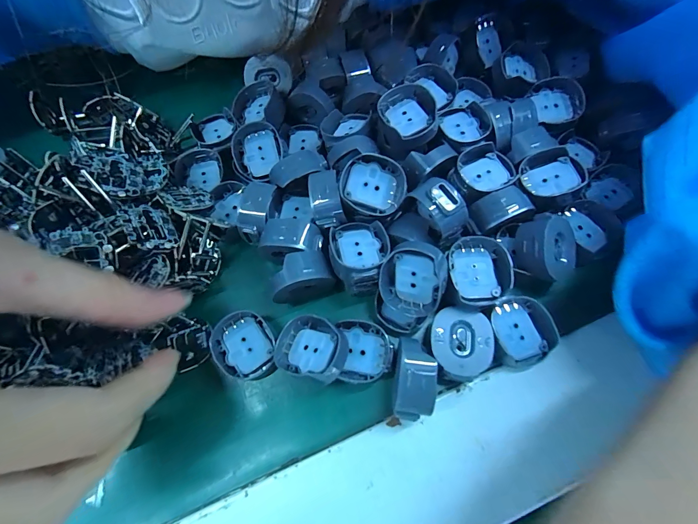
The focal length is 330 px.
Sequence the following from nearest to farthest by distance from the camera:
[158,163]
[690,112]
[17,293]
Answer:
[17,293] < [690,112] < [158,163]

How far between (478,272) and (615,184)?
9.6 cm

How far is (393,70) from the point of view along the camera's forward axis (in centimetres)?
17.8

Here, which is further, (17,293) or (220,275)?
(220,275)

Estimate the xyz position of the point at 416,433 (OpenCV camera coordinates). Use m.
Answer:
(0.027, 0.070, 0.133)

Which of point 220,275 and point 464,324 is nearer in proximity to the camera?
point 464,324

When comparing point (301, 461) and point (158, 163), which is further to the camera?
point (158, 163)

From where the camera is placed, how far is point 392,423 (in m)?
0.13

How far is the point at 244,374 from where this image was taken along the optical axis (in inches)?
5.42

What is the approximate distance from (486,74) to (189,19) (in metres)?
0.16

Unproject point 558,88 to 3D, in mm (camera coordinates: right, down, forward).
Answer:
(110, -91, 172)

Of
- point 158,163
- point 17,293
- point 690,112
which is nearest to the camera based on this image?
point 17,293

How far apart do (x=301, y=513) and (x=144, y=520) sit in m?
0.06

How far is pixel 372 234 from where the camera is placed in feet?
0.48

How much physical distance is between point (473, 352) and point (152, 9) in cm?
22.1

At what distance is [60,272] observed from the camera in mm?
96

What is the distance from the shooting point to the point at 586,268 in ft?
0.49

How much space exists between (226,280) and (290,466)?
8.6 cm

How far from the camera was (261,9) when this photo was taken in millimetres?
182

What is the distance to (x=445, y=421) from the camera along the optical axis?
13.5 centimetres

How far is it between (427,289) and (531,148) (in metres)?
0.09

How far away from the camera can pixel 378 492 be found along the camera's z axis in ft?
0.41

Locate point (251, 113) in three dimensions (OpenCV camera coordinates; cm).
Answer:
(-5.4, -8.2, 18.0)
